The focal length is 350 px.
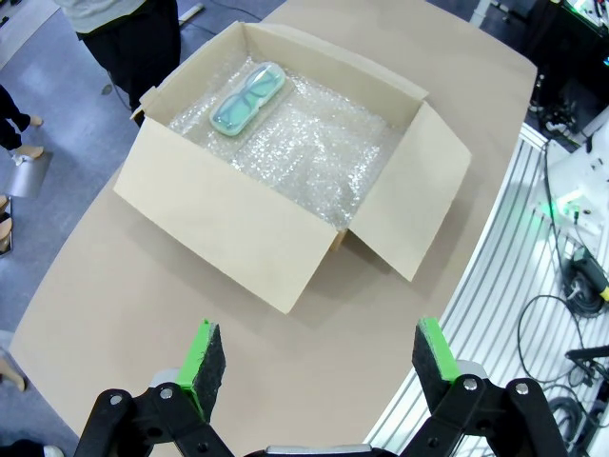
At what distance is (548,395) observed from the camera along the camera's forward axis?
0.561 meters

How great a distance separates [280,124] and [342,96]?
0.122 m

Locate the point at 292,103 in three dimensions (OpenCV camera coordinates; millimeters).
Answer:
(-21, -233, 588)

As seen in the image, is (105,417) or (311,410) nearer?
(105,417)

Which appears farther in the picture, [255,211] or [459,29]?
[459,29]

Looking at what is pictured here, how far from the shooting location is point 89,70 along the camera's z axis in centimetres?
174.1

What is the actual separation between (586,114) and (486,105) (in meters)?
1.993

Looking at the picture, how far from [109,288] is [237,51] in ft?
1.570

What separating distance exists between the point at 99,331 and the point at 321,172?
446mm

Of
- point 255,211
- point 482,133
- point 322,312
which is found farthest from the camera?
point 482,133

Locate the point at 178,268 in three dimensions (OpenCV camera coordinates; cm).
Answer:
(-19.5, 5.3, 51.0)

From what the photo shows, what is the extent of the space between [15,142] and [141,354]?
183.6 cm

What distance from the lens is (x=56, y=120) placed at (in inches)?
64.17

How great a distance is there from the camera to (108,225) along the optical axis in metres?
0.528

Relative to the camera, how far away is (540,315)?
62.3 cm

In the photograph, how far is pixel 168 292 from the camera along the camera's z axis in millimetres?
498

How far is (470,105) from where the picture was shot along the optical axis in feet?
1.986

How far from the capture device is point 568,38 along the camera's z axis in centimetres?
111.3

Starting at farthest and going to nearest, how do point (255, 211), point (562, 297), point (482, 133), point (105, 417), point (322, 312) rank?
point (562, 297), point (482, 133), point (322, 312), point (255, 211), point (105, 417)

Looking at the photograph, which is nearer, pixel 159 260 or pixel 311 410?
pixel 311 410

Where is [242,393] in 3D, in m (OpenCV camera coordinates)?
(-0.090, 0.231, 0.457)

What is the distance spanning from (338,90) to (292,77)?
3.59 inches

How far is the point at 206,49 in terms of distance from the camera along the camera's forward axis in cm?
51.6
